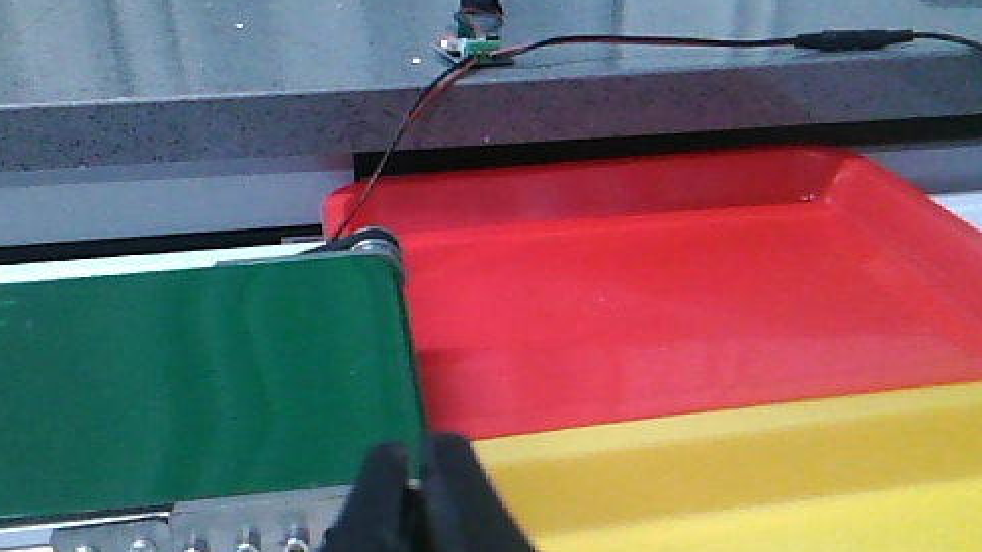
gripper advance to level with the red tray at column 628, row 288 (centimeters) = 39.2
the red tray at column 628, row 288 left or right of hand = right
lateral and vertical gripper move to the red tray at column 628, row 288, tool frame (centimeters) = right 11.1, down 13.6
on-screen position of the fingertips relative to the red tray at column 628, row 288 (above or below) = below
